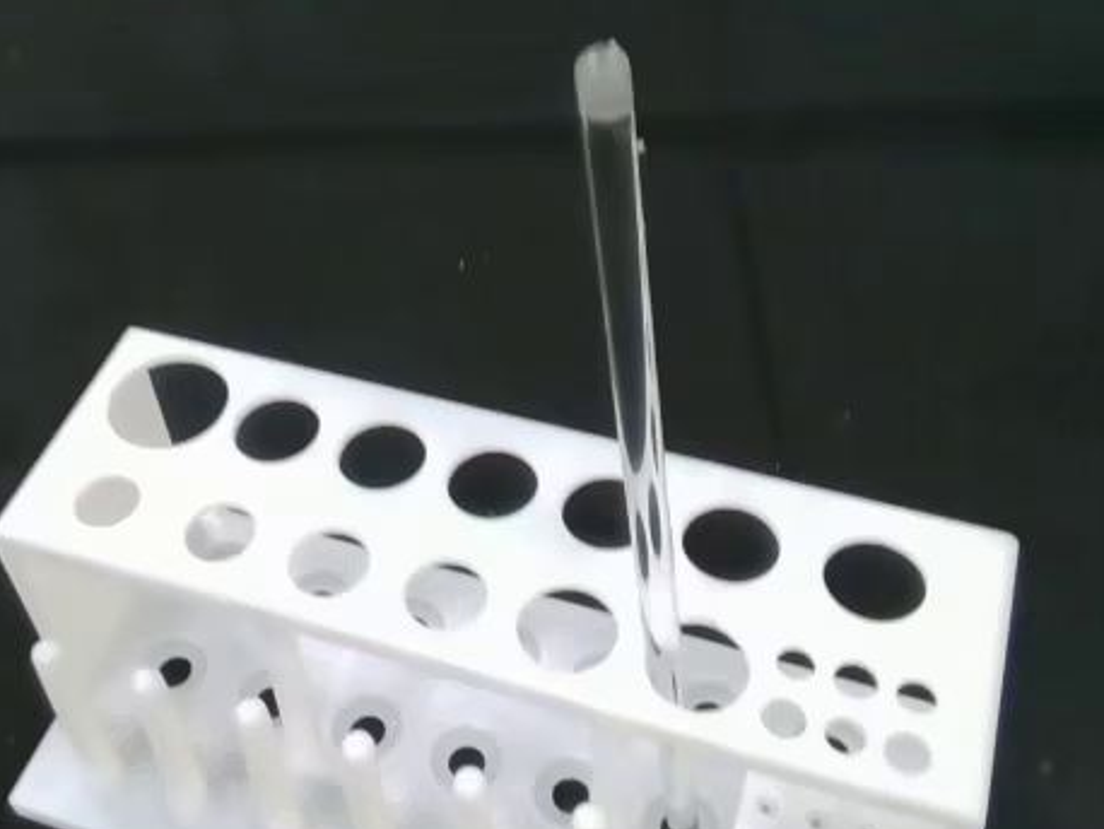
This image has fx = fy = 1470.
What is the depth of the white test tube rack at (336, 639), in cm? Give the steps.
Real span ≈ 22.5 cm
Opposite edges: (3, 561), (987, 790)
Span in pixels = √((987 - 3)² + (790 - 561)²) = 1010 px
Depth = focal length · real span / span in pixels = 1470 · 22.5 / 1010 = 32.7 cm
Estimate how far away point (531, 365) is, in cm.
49.0
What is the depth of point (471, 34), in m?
0.618
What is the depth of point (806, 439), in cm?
46.1
